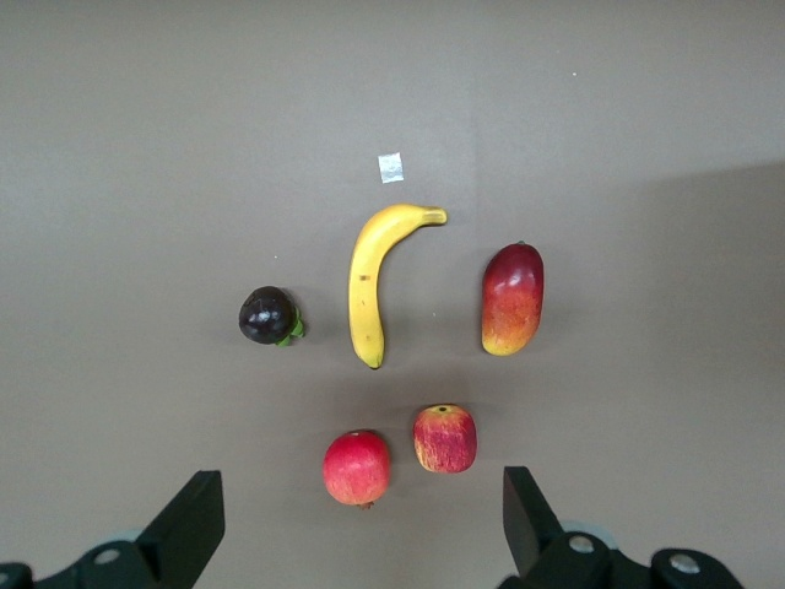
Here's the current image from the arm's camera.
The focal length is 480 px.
Operator: Could you tell me the width of the apple, in cm?
Robot: The breadth of the apple is about 6.8cm.
Operator: What's the straight distance from the banana at pixel (x=367, y=281) over to the apple at pixel (x=447, y=439), in cm?
Robot: In the real scene, the banana and the apple are separated by 18.8cm, point to point.
